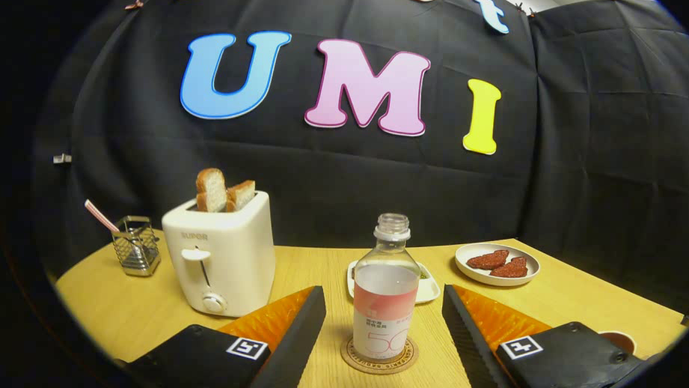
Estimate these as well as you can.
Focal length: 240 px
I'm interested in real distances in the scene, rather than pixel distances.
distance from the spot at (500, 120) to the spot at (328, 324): 0.911 m
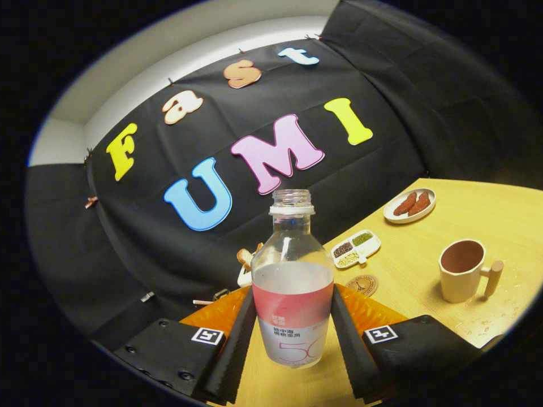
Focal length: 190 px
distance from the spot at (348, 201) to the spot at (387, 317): 0.772 m
